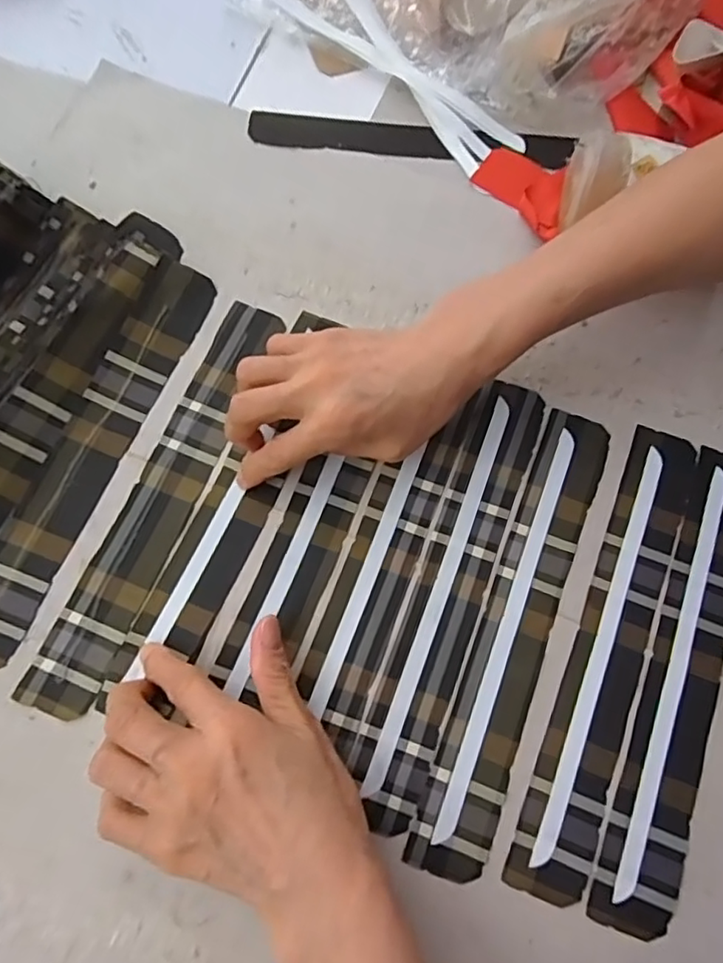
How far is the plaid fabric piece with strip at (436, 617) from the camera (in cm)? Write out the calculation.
Opposite edges: (516, 398), (378, 792)
True size ~ 23.8 cm
Size in the image = sqrt((516 - 378)**2 + (792 - 398)**2) = 417 px
Focal length ~ 590 px
Distance from the camera = focal length * true size / size in the image = 590 * 23.8 / 417 = 33.7 cm
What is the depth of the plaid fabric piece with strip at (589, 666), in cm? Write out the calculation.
Opposite edges: (674, 439), (537, 897)
True size ~ 26.6 cm
Size in the image = sqrt((674 - 537)**2 + (897 - 439)**2) = 478 px
Distance from the camera = focal length * true size / size in the image = 590 * 26.6 / 478 = 32.8 cm
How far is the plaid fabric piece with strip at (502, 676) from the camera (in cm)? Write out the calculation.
Opposite edges: (588, 422), (439, 876)
True size ~ 26.7 cm
Size in the image = sqrt((588 - 439)**2 + (876 - 422)**2) = 478 px
Distance from the camera = focal length * true size / size in the image = 590 * 26.7 / 478 = 33.0 cm
